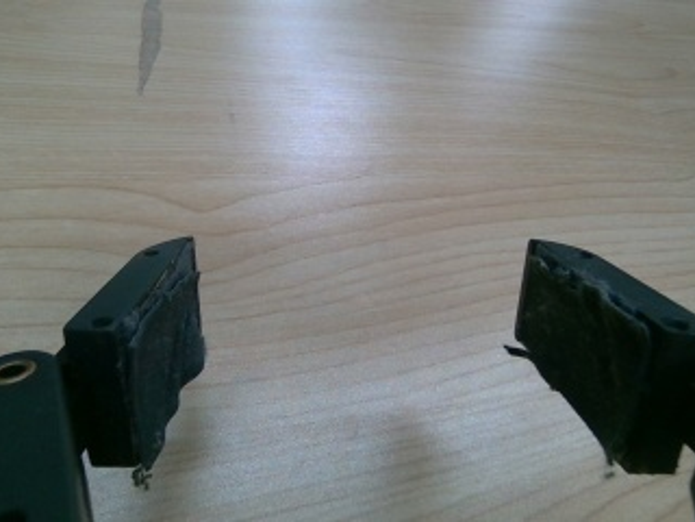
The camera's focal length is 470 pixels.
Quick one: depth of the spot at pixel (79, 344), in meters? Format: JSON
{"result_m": 0.06}
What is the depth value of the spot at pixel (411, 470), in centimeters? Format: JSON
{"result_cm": 11}
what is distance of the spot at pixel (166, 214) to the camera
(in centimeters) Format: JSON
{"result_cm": 14}
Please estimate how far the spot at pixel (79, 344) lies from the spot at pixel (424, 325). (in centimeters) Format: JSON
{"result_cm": 10}
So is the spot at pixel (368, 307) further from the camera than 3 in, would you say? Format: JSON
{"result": true}
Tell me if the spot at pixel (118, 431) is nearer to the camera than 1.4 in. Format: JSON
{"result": false}
